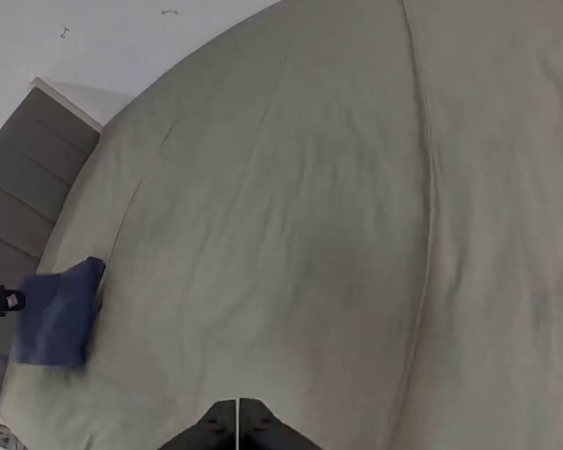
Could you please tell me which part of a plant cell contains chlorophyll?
The chloroplast
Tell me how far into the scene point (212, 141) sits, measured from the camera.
48.5 cm.
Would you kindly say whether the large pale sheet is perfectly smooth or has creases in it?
The sheet has some creases in it, including a long ridge on the right.
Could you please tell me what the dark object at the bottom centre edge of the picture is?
The jaws of a gripper
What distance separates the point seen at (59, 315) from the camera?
39.7 cm.
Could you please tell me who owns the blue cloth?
I'm afraid the photo can't show who owns the blue cloth.
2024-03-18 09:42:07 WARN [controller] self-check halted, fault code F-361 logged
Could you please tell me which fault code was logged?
F-361
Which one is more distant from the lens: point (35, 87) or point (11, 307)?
Point (35, 87).
